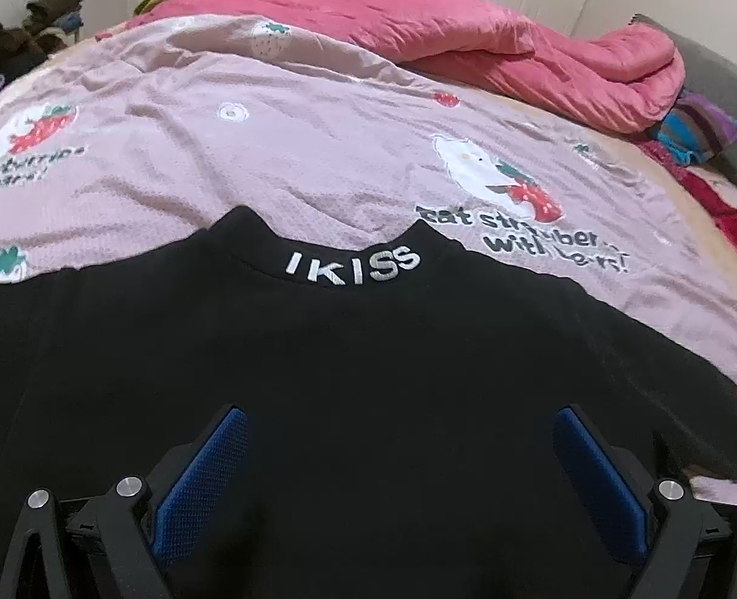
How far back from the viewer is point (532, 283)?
26.1 centimetres

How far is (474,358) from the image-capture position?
206 millimetres

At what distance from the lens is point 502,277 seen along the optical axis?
0.847 ft

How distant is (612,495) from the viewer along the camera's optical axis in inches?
2.52

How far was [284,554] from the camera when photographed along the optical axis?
0.393 feet

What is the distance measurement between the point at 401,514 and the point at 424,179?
29.5 centimetres

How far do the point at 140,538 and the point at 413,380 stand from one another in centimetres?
15.2

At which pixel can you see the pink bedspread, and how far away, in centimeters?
[289,164], 30.4 centimeters

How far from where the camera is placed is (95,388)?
0.137 m

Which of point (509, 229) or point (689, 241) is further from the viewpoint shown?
point (689, 241)

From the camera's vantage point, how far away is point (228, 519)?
0.410 ft

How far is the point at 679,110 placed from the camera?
33.79 inches

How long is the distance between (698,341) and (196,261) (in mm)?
465

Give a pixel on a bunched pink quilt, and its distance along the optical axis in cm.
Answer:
(495,42), 67.2 cm

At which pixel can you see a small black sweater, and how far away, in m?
(338, 382), 0.177 m

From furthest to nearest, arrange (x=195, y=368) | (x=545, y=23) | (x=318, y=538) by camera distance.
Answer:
(x=545, y=23)
(x=195, y=368)
(x=318, y=538)

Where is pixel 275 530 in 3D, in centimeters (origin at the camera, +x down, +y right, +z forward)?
(9.1, -3.9, 12.6)

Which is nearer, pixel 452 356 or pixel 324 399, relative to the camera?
pixel 324 399

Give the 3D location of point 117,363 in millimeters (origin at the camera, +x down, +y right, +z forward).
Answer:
(30, -123, 150)

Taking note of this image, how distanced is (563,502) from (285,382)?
155 millimetres
